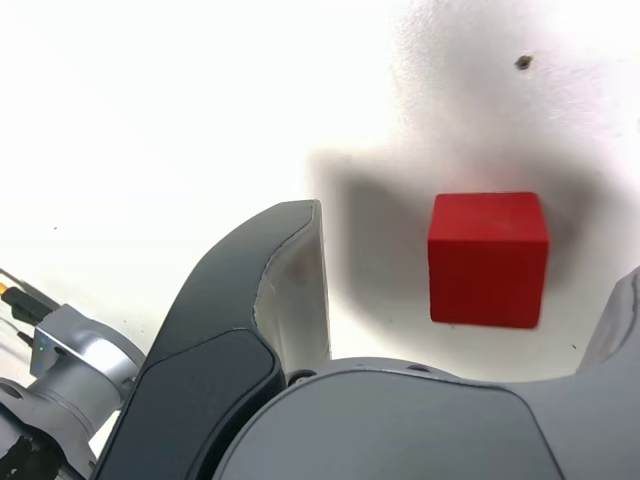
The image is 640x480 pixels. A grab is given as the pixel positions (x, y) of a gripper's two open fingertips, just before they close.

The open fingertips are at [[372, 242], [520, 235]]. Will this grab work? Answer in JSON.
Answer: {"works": false, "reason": "finger_hits_object"}

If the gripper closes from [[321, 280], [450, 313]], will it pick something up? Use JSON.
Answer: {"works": false, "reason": "misses"}

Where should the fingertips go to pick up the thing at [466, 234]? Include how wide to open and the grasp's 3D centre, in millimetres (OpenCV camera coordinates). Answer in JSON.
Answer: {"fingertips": [[408, 242], [566, 246]], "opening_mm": 62, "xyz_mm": [70, 2, 164]}

